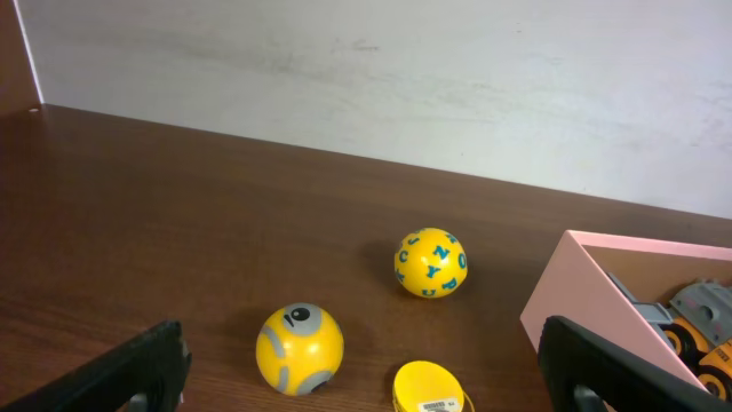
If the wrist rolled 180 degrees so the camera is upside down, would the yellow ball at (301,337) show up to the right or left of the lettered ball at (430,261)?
right
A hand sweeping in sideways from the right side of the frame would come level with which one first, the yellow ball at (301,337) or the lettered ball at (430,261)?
the lettered ball
